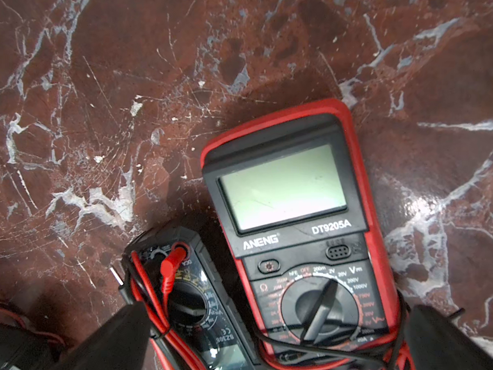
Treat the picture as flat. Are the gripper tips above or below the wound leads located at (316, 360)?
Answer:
above
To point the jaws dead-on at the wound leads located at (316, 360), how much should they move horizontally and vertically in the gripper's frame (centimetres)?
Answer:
2.4 cm right, 8.4 cm down
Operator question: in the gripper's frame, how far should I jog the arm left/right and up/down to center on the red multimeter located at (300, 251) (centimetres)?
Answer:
1.3 cm right, 2.6 cm down
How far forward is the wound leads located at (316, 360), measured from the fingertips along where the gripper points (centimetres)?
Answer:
3.4 cm
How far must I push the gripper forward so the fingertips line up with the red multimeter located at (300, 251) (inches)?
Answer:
2.2 in
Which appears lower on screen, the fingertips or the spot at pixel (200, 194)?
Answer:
the fingertips
